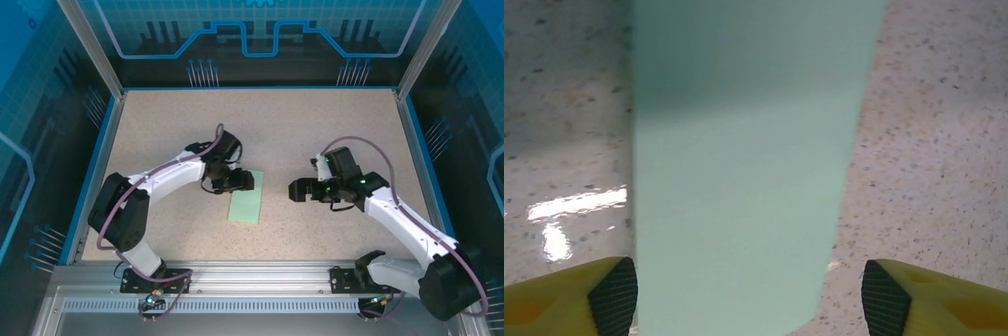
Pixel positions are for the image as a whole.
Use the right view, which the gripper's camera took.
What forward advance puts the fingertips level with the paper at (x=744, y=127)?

About 67 millimetres.

